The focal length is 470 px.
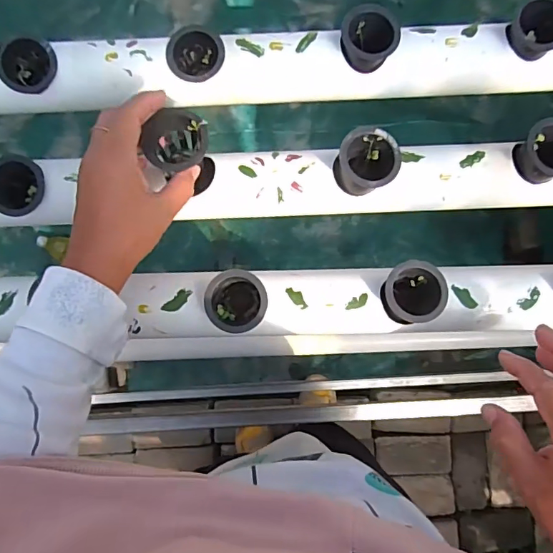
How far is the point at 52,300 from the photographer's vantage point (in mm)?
310

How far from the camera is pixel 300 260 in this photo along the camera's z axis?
1407 millimetres

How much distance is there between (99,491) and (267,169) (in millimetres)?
285

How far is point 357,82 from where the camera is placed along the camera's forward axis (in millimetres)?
453

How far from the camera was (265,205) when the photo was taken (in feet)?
1.41

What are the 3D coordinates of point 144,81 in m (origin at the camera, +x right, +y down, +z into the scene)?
(-0.120, -0.176, 0.443)

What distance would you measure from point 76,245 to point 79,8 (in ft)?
4.90

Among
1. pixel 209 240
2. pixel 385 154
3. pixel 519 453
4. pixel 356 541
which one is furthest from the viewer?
pixel 209 240

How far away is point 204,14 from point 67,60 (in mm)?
1279

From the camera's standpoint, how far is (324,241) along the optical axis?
1.43m

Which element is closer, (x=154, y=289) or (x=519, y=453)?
(x=519, y=453)

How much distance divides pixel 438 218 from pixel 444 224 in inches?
1.13

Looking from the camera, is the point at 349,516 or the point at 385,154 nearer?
the point at 349,516

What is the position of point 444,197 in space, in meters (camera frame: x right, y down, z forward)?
(0.153, -0.070, 0.431)

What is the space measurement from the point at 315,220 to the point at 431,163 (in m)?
1.03

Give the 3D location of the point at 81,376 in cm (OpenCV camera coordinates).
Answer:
(-13.2, 6.9, 31.5)

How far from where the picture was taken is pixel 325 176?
424 millimetres

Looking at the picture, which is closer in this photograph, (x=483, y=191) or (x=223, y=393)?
(x=483, y=191)

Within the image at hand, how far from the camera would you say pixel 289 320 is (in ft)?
1.32

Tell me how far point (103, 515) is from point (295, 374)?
1.13 metres

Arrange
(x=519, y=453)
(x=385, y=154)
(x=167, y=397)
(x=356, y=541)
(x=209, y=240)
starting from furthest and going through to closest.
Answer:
(x=209, y=240)
(x=167, y=397)
(x=385, y=154)
(x=519, y=453)
(x=356, y=541)

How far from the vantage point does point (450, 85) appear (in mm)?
456

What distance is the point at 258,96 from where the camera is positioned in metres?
0.45
